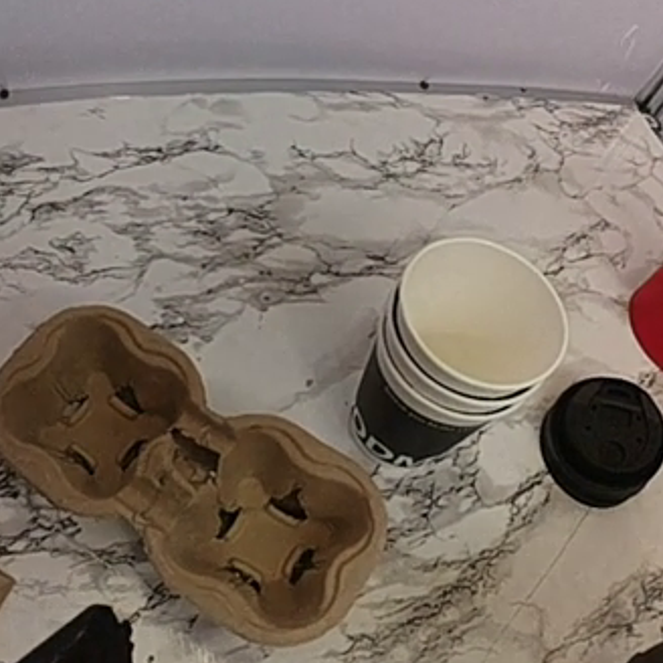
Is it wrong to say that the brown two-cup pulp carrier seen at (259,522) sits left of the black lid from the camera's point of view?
no
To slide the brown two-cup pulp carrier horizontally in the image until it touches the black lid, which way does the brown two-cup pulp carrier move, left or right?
right
